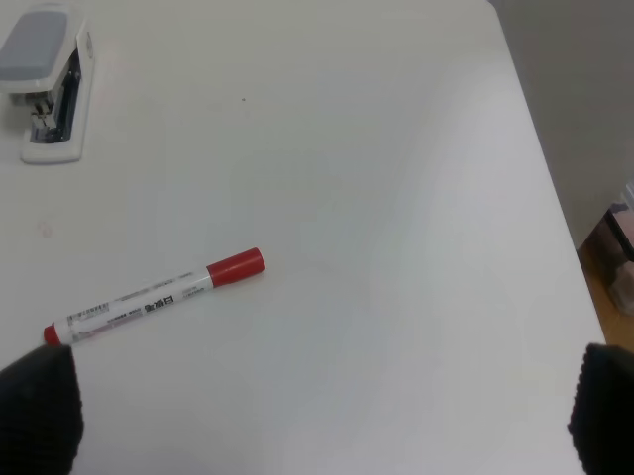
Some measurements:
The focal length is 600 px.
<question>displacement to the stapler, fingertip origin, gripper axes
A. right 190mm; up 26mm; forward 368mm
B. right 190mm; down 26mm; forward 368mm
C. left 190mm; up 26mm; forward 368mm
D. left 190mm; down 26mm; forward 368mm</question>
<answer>C. left 190mm; up 26mm; forward 368mm</answer>
